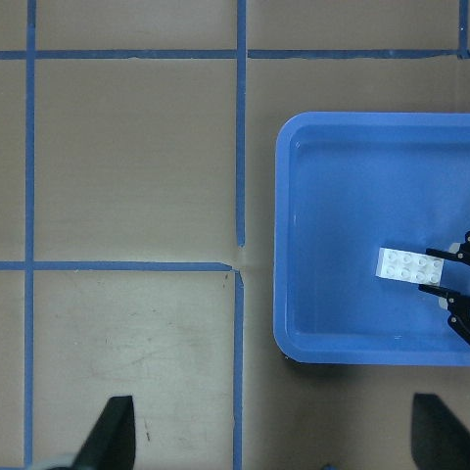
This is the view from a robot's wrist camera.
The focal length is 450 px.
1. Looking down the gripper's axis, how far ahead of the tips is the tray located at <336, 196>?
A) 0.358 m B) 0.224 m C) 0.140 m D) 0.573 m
A
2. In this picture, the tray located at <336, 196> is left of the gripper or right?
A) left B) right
B
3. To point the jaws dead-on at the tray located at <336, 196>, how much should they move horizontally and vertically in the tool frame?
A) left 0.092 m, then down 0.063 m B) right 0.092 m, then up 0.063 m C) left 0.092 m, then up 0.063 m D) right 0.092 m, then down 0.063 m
B
